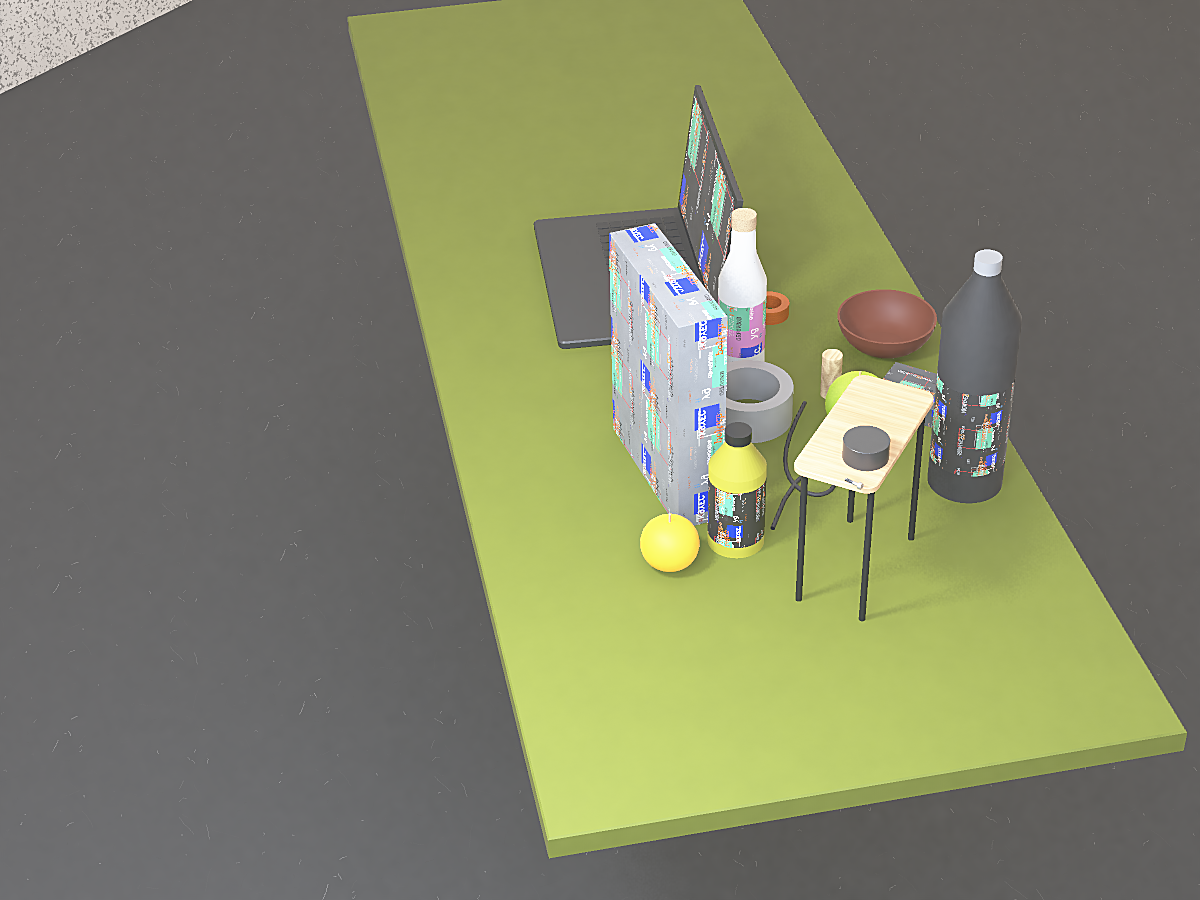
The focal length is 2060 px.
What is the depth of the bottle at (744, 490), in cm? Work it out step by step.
Physical size ≈ 6.3 cm
Edge pixels: (708, 490), (765, 490)
Apparent size = 765 - 708 = 57 px
Depth = focal length × physical size / apparent size = 2060 × 6.3 / 57 = 227.7 cm
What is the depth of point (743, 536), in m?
2.322
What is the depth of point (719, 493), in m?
2.294
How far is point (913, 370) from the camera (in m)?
2.579
